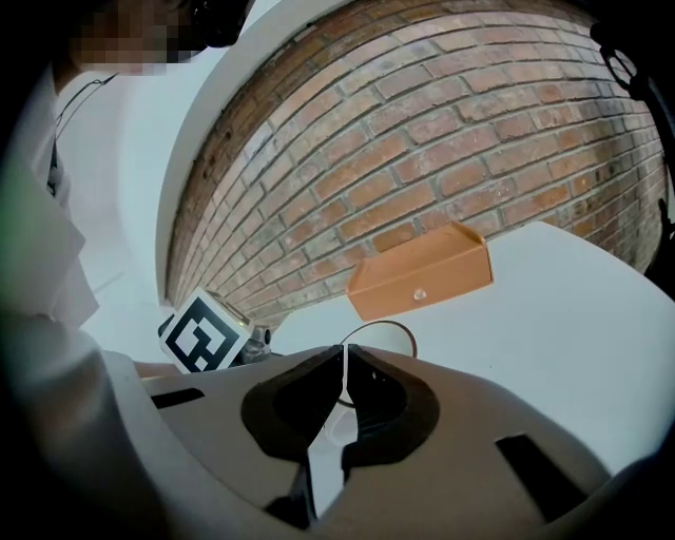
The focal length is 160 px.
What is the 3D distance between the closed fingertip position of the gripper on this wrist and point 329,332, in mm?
256

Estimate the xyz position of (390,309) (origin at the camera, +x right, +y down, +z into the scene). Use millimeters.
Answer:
(87, 74, 276)

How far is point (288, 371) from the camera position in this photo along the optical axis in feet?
0.228

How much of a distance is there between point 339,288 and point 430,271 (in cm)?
29.5

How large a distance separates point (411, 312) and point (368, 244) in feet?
0.641

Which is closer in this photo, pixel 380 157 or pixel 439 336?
pixel 439 336

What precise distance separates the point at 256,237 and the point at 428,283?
0.510 meters

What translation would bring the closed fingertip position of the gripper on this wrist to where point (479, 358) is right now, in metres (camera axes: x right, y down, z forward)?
(0.161, 0.048, 0.025)

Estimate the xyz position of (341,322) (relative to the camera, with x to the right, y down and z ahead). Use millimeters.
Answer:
(-3, 125, 360)

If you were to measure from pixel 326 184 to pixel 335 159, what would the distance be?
6.0 cm

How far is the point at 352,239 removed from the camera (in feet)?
1.290

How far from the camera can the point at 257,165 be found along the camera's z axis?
37.3 centimetres

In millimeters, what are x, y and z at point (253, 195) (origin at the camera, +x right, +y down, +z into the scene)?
(-270, -222, 421)

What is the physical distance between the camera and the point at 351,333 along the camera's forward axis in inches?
11.82

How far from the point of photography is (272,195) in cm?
40.4

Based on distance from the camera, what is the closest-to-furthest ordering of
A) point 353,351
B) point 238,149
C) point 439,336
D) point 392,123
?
point 353,351, point 439,336, point 392,123, point 238,149

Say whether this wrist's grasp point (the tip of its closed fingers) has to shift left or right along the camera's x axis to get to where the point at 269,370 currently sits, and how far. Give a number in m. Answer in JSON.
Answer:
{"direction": "left", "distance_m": 0.030}

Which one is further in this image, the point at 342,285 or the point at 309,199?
the point at 342,285

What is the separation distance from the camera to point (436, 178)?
27.5 cm

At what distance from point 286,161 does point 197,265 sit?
822 millimetres

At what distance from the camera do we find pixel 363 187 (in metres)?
0.330

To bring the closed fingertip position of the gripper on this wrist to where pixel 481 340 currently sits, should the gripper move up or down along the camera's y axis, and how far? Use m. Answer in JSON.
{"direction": "down", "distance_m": 0.033}

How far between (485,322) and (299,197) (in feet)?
1.484

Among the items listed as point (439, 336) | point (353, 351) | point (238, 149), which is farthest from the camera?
point (238, 149)

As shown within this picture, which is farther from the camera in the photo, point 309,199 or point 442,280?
point 309,199

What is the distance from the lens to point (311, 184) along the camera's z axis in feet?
1.179

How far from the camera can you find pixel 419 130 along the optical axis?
24.1 cm
